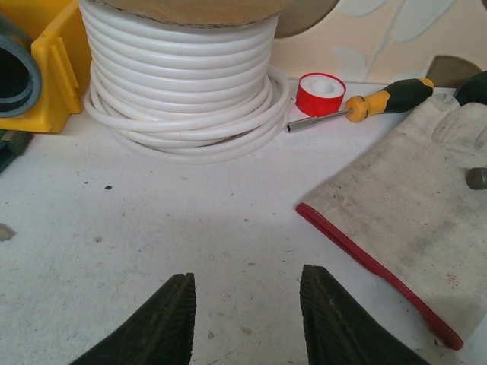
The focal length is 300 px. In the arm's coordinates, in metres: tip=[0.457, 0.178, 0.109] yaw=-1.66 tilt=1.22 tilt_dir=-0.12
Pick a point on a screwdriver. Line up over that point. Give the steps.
Screwdriver: pixel (401, 95)
Going straight down, the gripper lands at: (233, 355)
Gap right in the picture ≈ 0.168 m
Gap up in the picture ≈ 0.234 m
Picture right, in the arm's axes = (cos(yaw), sin(yaw)) = (cos(-1.66), sin(-1.66)) = (-0.089, -0.996)
Picture up, in the arm's axes = (-sin(yaw), cos(yaw)) = (0.996, -0.089)
Move = gap right × picture right + gap up × picture up = 0.168 × (-0.089, -0.996) + 0.234 × (0.996, -0.089) = (0.218, -0.188) m
New position = tip + move = (0.457, 0.178) + (0.218, -0.188) = (0.675, -0.010) m
Length of the move = √(0.218² + (-0.188)²) = 0.288 m
Lined up to begin with (within 0.02 m)? 0.288 ≥ 0.02, so no
